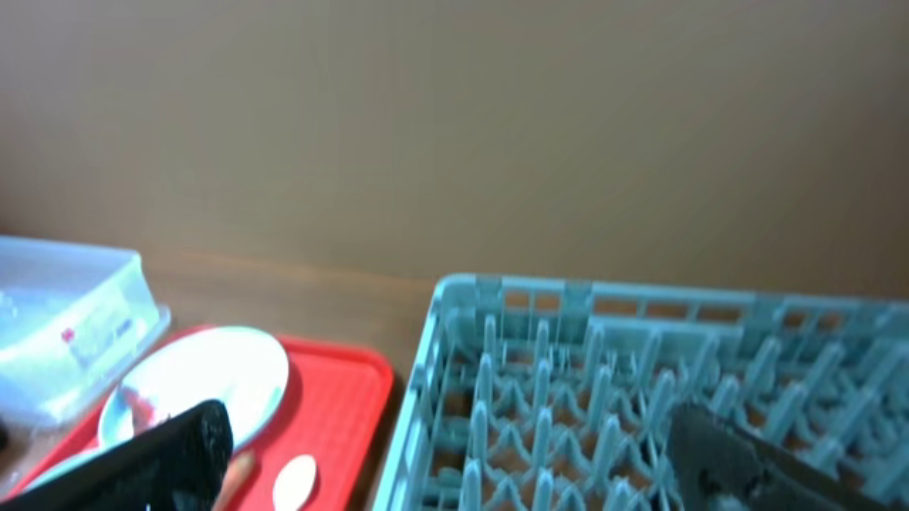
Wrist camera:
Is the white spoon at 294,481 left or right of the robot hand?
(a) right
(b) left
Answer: (b)
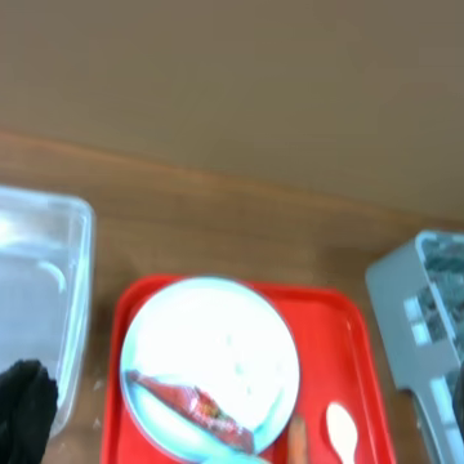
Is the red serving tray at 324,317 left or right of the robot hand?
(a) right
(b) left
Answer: (a)
